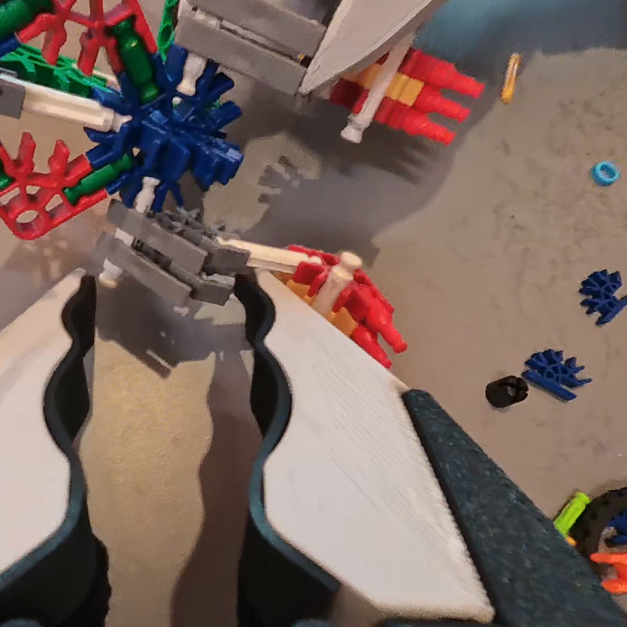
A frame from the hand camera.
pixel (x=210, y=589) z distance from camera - 6 inches.
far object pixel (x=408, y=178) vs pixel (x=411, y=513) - Pixel (x=408, y=178).
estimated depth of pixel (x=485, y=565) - 3 inches.
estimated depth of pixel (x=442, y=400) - 8 inches.
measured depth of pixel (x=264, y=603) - 3 inches.
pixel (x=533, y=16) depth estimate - 11 inches.
